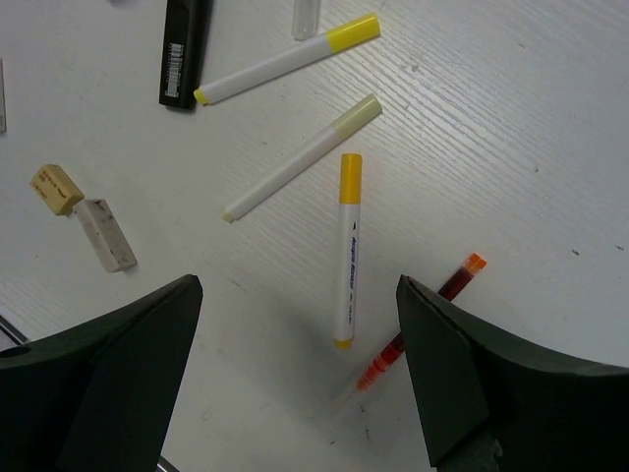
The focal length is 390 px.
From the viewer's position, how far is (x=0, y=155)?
30.1cm

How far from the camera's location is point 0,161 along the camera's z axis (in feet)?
0.991

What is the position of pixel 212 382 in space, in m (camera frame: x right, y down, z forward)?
(-0.075, 0.103, 0.281)

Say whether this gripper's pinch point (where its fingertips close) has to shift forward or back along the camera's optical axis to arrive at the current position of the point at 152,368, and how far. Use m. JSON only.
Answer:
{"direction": "back", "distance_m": 0.043}

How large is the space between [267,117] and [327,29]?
0.210ft

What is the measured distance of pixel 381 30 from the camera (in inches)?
8.83

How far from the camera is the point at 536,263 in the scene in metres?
0.220

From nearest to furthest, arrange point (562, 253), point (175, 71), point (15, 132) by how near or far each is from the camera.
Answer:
point (562, 253), point (175, 71), point (15, 132)

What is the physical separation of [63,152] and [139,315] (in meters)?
0.249

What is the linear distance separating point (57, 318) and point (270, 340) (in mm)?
183

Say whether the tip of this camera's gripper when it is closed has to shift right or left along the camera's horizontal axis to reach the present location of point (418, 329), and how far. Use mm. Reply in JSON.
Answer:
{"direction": "right", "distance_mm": 40}

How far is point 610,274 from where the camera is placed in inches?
8.35

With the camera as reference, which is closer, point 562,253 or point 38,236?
point 562,253

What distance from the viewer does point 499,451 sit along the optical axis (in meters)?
0.071

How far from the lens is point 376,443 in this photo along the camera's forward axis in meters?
0.257

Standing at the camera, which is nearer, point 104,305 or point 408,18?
point 408,18

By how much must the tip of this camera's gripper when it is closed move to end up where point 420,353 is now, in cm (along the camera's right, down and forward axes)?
(4.0, 1.9, -2.7)

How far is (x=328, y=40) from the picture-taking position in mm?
228

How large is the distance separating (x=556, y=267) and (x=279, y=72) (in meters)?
0.203

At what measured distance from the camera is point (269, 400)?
0.272m

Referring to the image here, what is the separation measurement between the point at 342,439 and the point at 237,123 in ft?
0.735

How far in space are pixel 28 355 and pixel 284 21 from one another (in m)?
0.232

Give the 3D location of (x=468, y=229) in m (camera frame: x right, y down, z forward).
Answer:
(0.091, -0.007, 0.227)

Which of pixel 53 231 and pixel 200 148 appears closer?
pixel 200 148

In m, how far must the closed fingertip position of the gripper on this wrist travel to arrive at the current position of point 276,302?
0.116

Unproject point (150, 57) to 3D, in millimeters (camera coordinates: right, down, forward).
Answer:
(-112, -126, 261)

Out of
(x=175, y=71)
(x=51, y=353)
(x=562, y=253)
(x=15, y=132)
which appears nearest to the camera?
(x=51, y=353)
